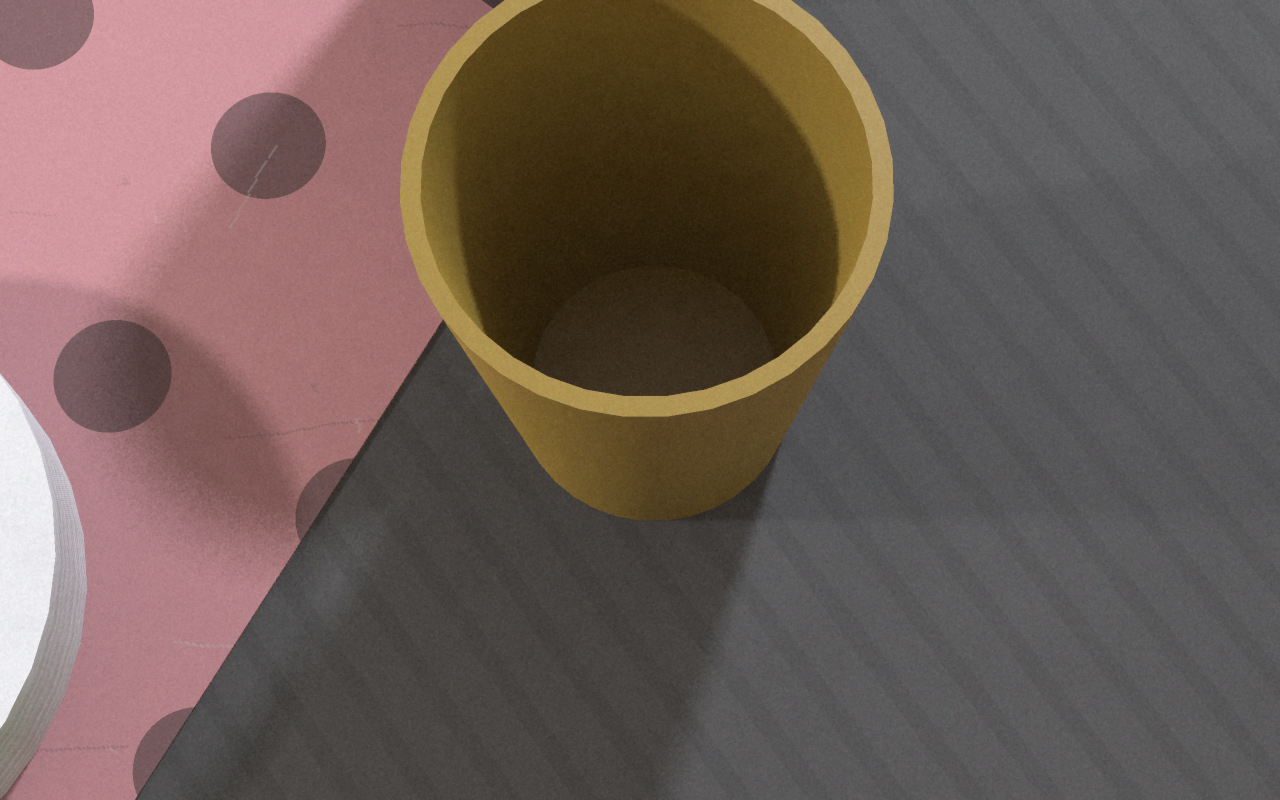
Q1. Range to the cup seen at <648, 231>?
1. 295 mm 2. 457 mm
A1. 2

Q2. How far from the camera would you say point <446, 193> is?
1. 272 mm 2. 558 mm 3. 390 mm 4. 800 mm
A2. 3

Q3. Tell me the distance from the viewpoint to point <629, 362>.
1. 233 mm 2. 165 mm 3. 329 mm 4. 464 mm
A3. 4

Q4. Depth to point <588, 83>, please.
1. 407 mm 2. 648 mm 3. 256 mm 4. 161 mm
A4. 1

